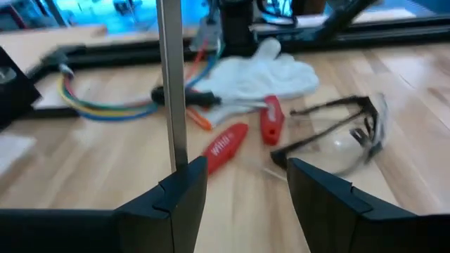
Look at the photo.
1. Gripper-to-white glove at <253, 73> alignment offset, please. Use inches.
Right 1.0 inches / up 0.8 inches
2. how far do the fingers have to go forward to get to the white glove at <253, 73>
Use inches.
About 8.9 inches
